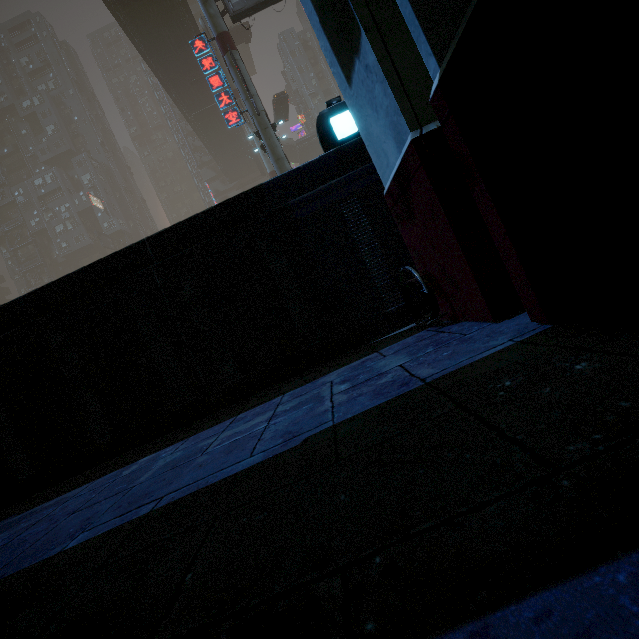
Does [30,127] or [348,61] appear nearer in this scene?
[348,61]

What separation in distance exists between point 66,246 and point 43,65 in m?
35.3

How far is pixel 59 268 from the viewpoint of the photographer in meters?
59.9

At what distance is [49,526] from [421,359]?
2.29m

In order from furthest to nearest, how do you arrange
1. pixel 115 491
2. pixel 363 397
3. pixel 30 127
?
1. pixel 30 127
2. pixel 115 491
3. pixel 363 397

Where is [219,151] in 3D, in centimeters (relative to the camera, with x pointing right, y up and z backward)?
(-1468, 2462, -4675)

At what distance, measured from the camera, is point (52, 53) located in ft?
196

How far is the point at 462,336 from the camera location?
1.82 m

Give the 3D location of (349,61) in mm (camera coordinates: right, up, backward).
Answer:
(204, 1726, -2137)

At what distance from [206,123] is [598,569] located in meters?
49.5

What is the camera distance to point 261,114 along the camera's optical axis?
16.5 m

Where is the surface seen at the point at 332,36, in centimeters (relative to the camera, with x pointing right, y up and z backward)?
(9, 197, -222)

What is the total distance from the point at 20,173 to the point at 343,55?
3391 inches

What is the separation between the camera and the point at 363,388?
1681 mm

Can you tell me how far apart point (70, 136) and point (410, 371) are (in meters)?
82.4

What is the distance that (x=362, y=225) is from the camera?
10.5 ft

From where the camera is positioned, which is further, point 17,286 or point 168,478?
point 17,286

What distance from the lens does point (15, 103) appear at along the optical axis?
58.4 metres

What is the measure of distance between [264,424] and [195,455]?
45 cm

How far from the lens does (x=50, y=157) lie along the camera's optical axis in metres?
58.3

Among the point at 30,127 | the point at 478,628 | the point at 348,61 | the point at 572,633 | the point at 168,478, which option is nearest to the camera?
the point at 572,633

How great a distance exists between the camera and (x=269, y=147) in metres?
16.6
